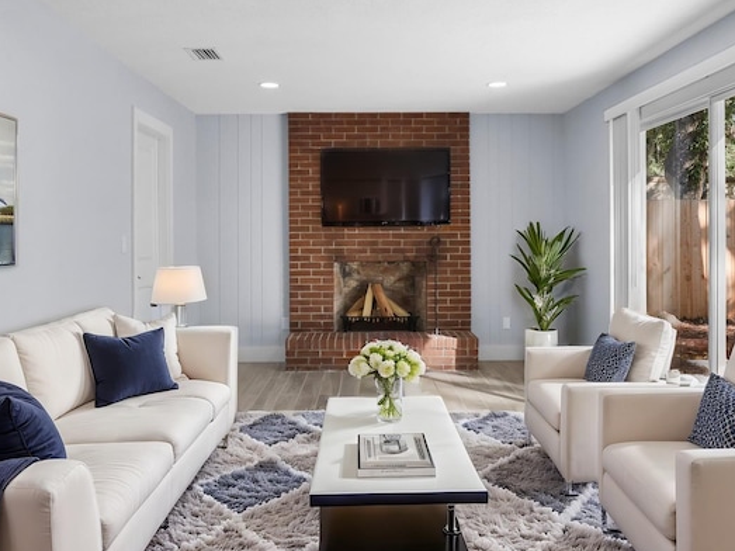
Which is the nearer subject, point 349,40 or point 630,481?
point 630,481

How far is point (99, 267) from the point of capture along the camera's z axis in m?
4.19

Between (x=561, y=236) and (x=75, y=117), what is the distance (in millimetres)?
4262

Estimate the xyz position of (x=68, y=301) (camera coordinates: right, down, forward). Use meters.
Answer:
(-1.74, 0.15, 3.74)

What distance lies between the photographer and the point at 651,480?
2295 millimetres

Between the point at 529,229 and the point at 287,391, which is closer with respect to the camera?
the point at 287,391

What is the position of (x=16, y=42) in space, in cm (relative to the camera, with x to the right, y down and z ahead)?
(-175, -116, 319)

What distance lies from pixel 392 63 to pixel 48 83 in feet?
7.50

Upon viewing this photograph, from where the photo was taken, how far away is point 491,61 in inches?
181

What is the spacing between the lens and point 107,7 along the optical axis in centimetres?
350

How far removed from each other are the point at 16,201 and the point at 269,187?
3.58m

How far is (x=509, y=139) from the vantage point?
6.64 meters

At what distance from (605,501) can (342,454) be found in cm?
114

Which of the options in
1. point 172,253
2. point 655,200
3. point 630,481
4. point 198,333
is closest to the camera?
point 630,481

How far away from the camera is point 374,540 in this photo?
2.32 meters

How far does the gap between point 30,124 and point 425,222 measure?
4.00 metres

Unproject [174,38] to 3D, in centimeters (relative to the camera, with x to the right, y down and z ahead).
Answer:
(-121, -148, 403)

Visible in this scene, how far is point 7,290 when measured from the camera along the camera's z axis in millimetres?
3108

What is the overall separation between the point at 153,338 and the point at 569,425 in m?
2.23

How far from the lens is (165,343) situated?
382 cm

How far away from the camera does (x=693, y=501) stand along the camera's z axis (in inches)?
78.2

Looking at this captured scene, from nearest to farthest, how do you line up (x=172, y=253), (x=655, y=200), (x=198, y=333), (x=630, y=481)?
(x=630, y=481) < (x=198, y=333) < (x=655, y=200) < (x=172, y=253)

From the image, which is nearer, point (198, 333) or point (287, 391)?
point (198, 333)
